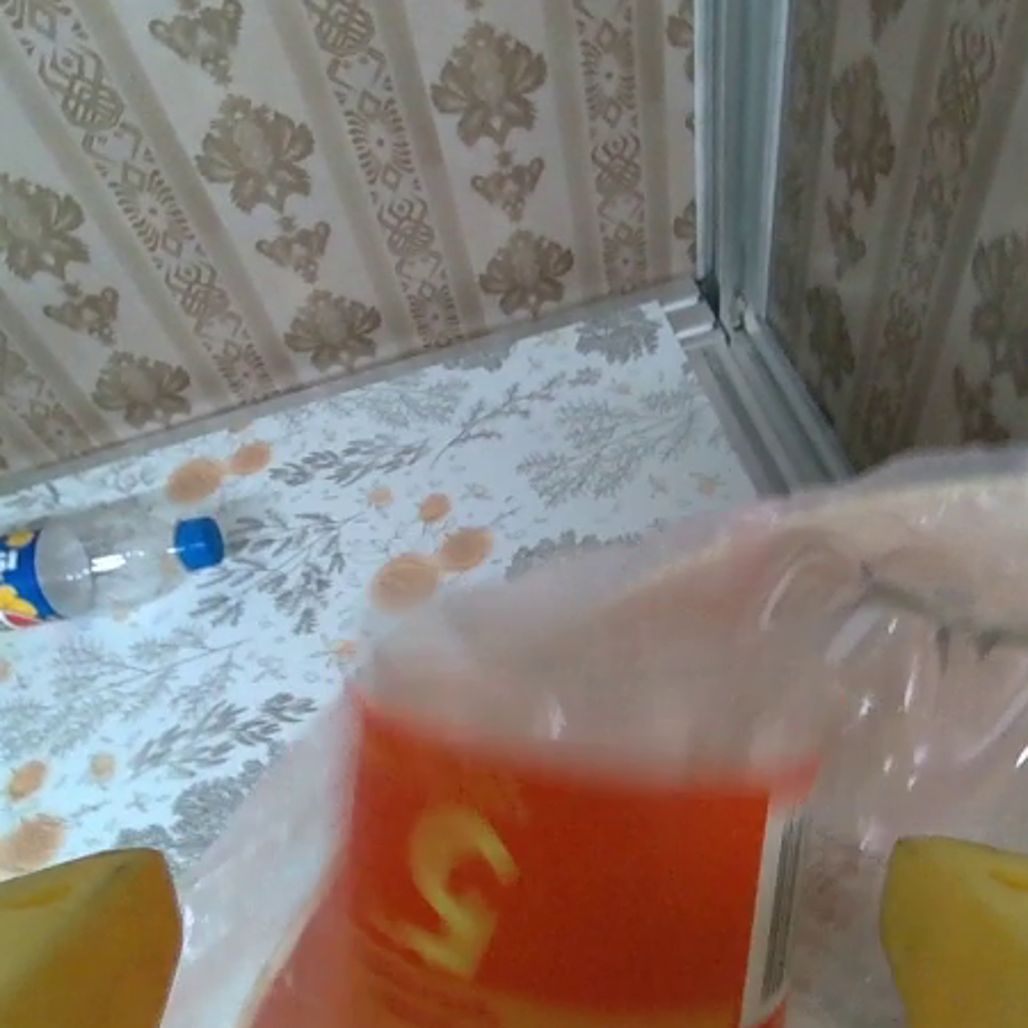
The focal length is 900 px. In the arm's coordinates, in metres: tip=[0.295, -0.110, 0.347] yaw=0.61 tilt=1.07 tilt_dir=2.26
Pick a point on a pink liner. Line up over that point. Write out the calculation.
Pink liner: at (1015, 490)
Where the gripper would land: below the image
Gap right in the image: about 0.079 m
Gap up in the image: about 0.068 m
Image right, in the arm's axes = (cos(yaw), sin(yaw)) = (cos(0.61), sin(0.61)) = (0.820, 0.573)
Image up, in the arm's axes = (-sin(yaw), cos(yaw)) = (-0.573, 0.820)
Move = gap right * image right + gap up * image up = 0.079 * (0.820, 0.573) + 0.068 * (-0.573, 0.820) = (0.026, 0.101) m
Target = tip + move = (0.295, -0.110) + (0.026, 0.101) = (0.321, -0.009) m
Distance to move = sqrt(0.026^2 + 0.101^2) = 0.104 m
Lined up before moving (within 0.02 m)? 0.104 >= 0.02, so no
